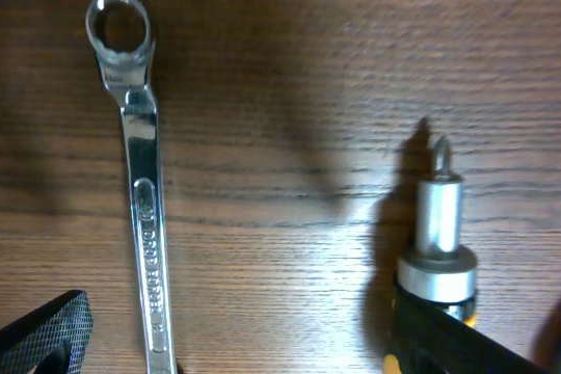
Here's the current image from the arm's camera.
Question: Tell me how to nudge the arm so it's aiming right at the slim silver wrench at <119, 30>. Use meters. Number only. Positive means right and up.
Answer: [-0.032, +0.072]

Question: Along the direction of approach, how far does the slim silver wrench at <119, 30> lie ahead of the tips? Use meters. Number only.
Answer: 0.026

